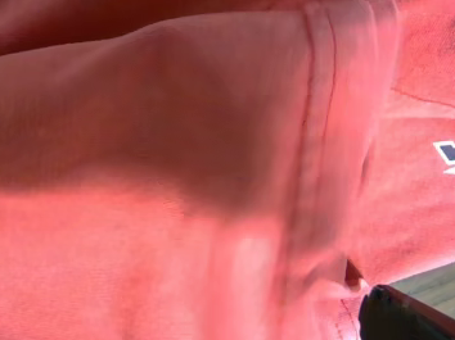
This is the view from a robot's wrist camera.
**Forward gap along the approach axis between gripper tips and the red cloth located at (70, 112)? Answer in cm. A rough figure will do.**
In the gripper's forward direction, the gap from the tips to the red cloth located at (70, 112) measures 6 cm.

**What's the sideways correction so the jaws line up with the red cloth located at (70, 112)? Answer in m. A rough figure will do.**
To be in line with the red cloth located at (70, 112), the fingertips should slide 0.03 m left.

